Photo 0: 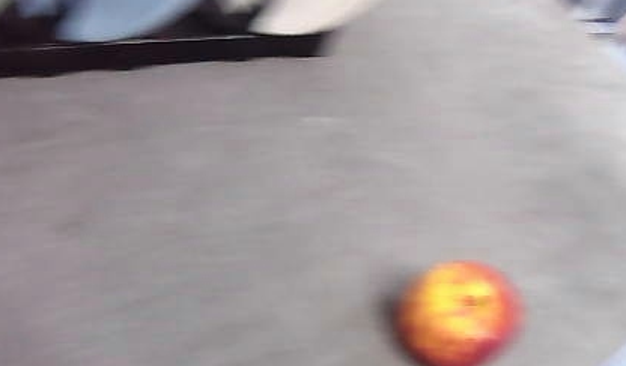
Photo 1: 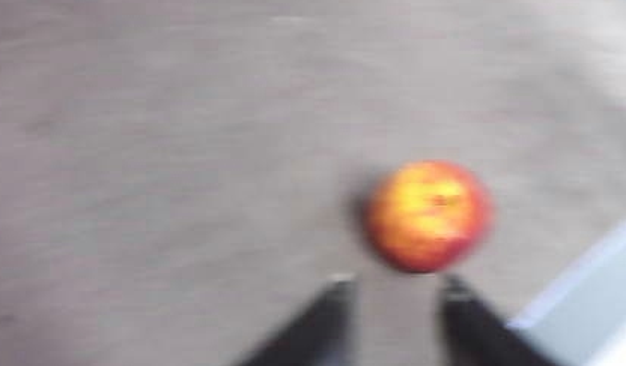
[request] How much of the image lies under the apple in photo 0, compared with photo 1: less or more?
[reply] less
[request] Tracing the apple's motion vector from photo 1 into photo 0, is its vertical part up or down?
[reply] down
